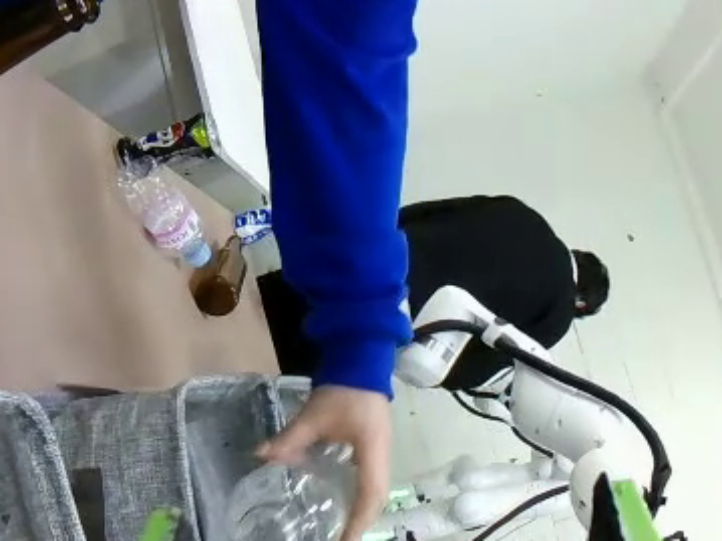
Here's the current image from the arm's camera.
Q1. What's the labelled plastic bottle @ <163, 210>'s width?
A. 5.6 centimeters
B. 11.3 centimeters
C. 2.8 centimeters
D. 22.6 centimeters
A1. A.

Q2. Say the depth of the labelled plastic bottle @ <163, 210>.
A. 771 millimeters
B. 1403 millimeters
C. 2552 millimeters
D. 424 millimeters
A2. A.

